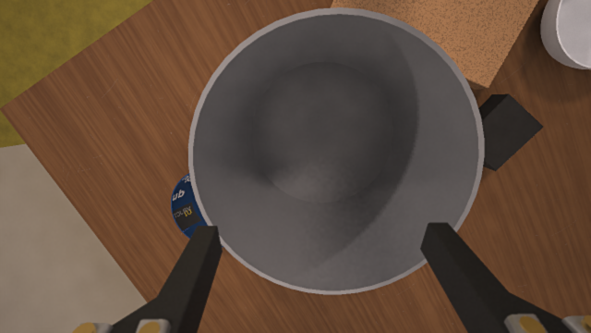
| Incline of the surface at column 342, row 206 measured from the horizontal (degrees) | 88 |
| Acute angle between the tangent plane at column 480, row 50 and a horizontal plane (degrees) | 0 |
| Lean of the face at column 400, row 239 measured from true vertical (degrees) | 1 |
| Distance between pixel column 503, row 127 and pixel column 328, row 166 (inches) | 7.3 |
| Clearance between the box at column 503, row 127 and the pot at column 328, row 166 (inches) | 2.4 |
